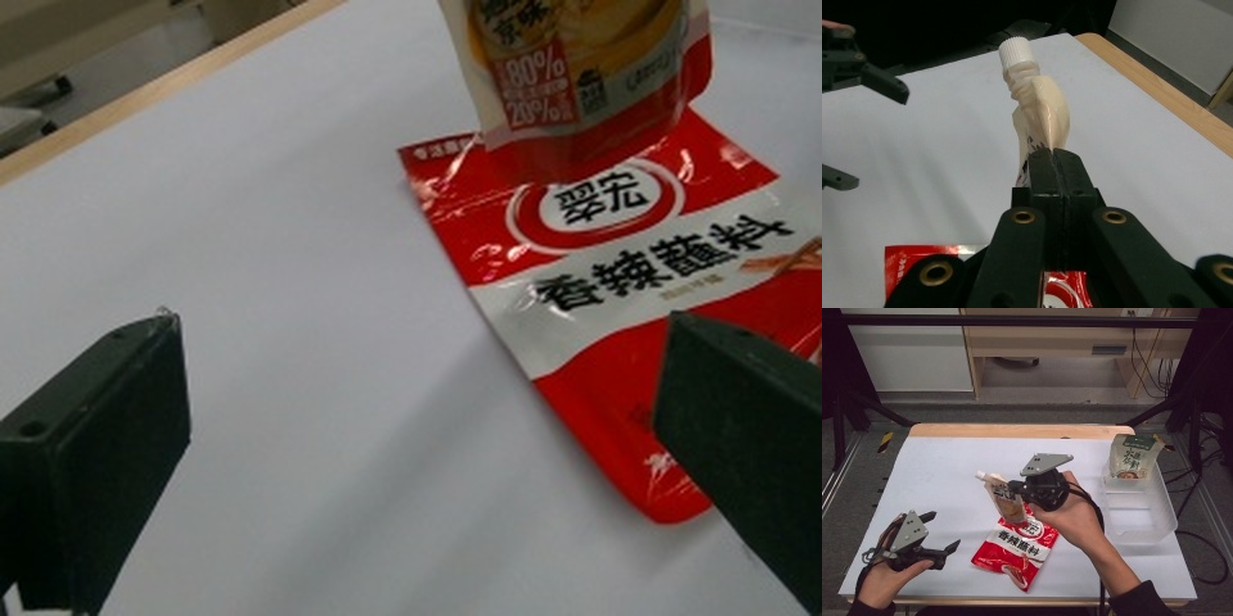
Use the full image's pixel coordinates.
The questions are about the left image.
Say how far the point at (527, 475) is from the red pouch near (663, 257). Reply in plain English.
I get 11.8 cm.
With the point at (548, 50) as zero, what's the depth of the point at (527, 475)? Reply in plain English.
3.2 cm, approximately.
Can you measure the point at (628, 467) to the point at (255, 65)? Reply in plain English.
My estimate is 40.5 cm.
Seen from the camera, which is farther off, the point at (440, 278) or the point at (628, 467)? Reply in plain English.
The farther one is the point at (440, 278).
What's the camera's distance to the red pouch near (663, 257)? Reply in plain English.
25.1 cm or so.
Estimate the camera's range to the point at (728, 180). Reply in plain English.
Looks like 28.0 cm.
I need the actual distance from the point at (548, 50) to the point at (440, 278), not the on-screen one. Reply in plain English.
Somewhere around 11.9 cm.
